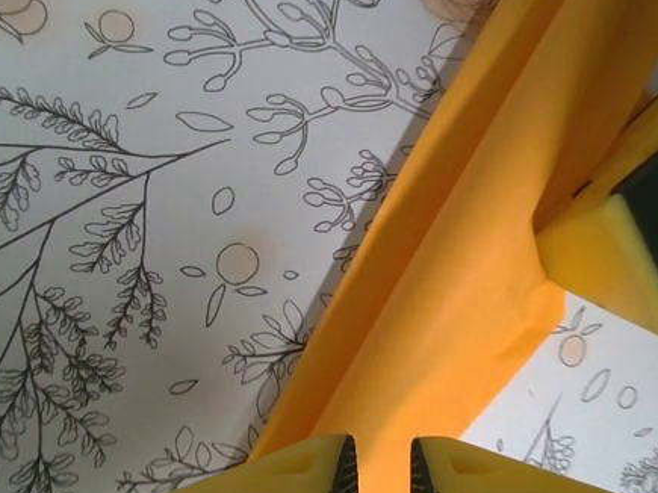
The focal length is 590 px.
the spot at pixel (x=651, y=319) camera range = 4.6 inches.
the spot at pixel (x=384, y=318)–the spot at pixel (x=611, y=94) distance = 3.3 inches.
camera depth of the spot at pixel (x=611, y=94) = 5.8 inches.
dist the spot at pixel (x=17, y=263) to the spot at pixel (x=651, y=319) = 5.0 inches.
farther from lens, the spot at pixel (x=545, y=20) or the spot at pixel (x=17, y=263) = The spot at pixel (x=545, y=20).
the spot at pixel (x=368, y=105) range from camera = 5.5 inches.
